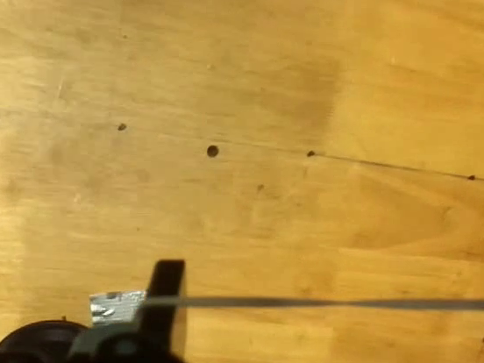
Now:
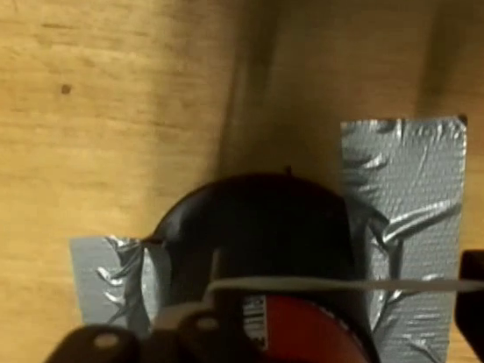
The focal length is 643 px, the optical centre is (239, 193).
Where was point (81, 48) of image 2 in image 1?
out of view
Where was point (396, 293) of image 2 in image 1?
out of view
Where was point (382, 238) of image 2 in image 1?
hidden
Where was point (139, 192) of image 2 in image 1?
out of view
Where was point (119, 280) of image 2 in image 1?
out of view
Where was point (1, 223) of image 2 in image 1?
out of view
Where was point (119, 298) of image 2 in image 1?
out of view
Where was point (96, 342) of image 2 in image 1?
on the gripper
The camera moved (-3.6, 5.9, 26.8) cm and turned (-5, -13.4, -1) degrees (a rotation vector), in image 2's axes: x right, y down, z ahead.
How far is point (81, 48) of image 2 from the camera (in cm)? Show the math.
Match in image 1: out of view, so can't triangulate
Depth by eye ≈ 23.5 cm
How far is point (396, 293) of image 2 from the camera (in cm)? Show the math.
Match in image 1: out of view, so can't triangulate
Depth by eye ≈ 27.6 cm
